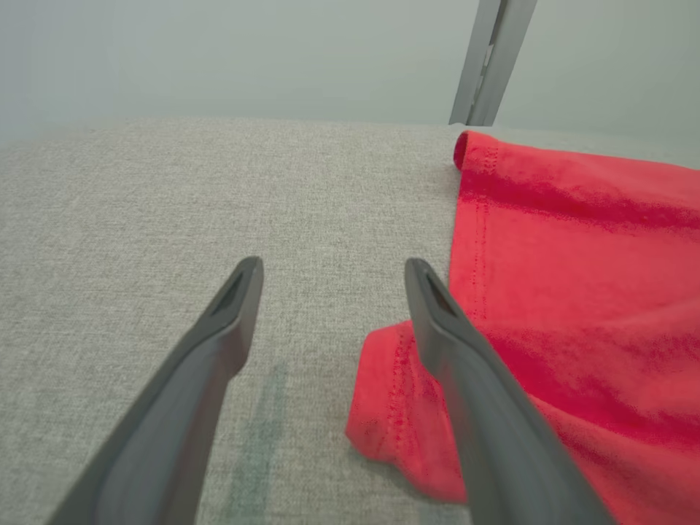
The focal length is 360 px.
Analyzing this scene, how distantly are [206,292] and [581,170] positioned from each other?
0.683ft

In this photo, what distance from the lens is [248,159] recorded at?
24.5 cm

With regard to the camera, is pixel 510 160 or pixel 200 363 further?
pixel 510 160

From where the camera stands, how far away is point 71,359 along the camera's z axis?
0.437 feet

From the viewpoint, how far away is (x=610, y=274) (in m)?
0.177

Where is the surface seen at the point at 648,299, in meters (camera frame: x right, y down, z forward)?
(0.135, 0.017, 0.167)

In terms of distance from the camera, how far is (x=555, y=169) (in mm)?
202

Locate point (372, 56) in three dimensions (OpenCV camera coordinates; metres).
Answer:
(0.035, -0.311, 0.528)

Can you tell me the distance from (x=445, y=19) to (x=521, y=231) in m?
0.448

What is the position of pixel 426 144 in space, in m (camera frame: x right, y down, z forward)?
(0.060, -0.093, 0.280)

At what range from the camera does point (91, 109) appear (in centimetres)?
54.6

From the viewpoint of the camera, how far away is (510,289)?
170mm

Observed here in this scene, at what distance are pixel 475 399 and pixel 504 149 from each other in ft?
0.575

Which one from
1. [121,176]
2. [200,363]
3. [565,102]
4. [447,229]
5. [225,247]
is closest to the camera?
[200,363]

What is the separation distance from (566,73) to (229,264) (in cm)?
63.2

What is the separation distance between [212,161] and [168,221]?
0.068 meters

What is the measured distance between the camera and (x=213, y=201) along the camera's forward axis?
0.677 ft

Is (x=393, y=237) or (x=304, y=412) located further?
(x=393, y=237)

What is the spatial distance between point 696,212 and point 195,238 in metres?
0.264

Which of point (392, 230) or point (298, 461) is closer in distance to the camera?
point (298, 461)

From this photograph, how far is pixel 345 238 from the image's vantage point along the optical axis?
7.44 inches

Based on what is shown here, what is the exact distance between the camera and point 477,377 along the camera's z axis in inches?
2.82

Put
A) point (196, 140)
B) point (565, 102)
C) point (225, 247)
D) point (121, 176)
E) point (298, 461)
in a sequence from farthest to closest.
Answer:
point (565, 102), point (196, 140), point (121, 176), point (225, 247), point (298, 461)
